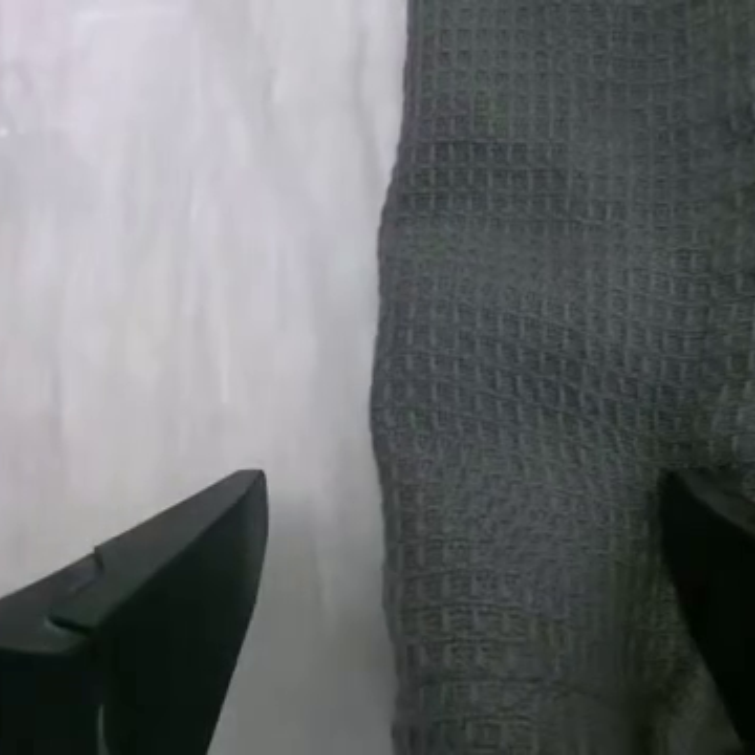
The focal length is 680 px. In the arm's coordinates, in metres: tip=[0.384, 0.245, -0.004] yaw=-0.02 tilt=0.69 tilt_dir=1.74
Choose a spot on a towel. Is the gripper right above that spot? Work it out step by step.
Towel: at (615, 315)
Where the gripper would land: (472, 497)
Offset right in the image ~ 0.024 m
Offset up in the image ~ 0.028 m
Image right, in the arm's axes = (cos(yaw), sin(yaw)) = (cos(-0.02), sin(-0.02)) = (1.000, -0.020)
Image up, in the arm's axes = (-sin(yaw), cos(yaw)) = (0.020, 1.000)
Move = offset right * image right + offset up * image up = 0.024 * (1.000, -0.020) + 0.028 * (0.020, 1.000) = (0.025, 0.028) m
Goal = tip + move = (0.384, 0.245) + (0.025, 0.028) = (0.409, 0.273) m
Distance to move = sqrt(0.025**2 + 0.028**2) = 0.038 m
Lined up (within 0.02 m)? 0.038 >= 0.02, so no
